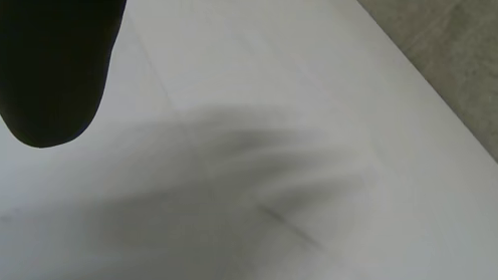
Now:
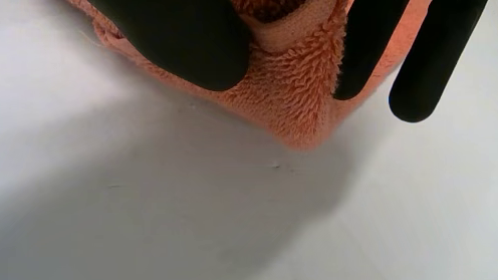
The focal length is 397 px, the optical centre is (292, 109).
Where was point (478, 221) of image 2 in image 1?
out of view
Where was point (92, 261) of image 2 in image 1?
out of view
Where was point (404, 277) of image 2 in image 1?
out of view
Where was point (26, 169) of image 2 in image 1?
out of view
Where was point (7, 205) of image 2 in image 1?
out of view
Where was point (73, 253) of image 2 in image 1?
out of view
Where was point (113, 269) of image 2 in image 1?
out of view
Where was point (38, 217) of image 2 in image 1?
out of view
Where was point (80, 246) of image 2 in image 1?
out of view
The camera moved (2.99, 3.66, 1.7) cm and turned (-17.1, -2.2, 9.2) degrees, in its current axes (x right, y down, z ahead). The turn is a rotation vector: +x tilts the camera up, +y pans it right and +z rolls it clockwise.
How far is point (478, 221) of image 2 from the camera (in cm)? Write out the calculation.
Same point in image 1: out of view, so can't triangulate
Depth ~ 21.4 cm
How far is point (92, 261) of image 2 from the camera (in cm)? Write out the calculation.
Same point in image 1: out of view, so can't triangulate
Depth ~ 11.5 cm
